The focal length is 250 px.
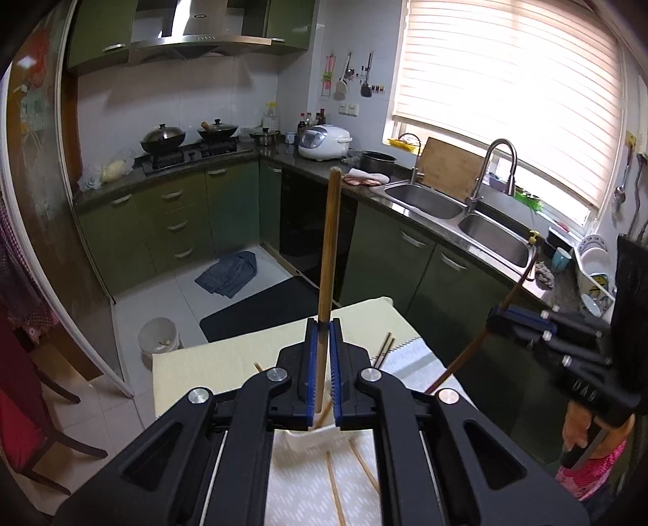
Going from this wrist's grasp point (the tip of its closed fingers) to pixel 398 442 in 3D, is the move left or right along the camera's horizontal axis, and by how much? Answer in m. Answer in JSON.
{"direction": "right", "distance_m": 0.020}

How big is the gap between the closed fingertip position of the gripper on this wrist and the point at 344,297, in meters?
1.325

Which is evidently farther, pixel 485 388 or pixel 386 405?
pixel 485 388

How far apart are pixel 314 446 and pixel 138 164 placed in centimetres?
190.6

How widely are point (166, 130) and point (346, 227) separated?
4.285 feet

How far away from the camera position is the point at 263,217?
1846mm

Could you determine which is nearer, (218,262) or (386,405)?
(386,405)

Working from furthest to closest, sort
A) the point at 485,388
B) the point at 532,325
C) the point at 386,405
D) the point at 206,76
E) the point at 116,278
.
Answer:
1. the point at 206,76
2. the point at 116,278
3. the point at 485,388
4. the point at 532,325
5. the point at 386,405

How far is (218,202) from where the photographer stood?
1.564m

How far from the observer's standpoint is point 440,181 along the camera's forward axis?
1.229 meters

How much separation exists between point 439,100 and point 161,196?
1759 mm

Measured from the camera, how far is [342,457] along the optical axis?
334mm

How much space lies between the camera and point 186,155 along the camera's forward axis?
141.2 cm

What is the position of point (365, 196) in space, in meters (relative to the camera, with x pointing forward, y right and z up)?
(1.048, 0.190, 0.301)

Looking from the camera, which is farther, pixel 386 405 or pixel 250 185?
pixel 250 185

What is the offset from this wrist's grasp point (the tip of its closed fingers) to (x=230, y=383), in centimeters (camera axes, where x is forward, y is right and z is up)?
(29.6, -17.9, -19.6)

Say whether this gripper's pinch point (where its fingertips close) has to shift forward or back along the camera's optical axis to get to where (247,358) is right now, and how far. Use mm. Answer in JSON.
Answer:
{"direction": "forward", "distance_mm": 348}

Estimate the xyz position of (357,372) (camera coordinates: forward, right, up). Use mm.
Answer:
(82, 12, -38)

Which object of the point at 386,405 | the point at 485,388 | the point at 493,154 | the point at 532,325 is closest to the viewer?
the point at 386,405

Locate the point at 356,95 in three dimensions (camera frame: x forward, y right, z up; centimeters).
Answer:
(144.0, 24.2, 119.2)

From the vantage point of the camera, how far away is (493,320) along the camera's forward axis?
0.469 feet

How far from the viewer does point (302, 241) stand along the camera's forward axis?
1.562m

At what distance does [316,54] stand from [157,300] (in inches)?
85.78

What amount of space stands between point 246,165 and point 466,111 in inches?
56.56

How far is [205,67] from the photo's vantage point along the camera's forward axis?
4.323 feet

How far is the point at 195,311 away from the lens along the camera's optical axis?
56.51 inches

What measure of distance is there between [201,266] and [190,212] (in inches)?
18.78
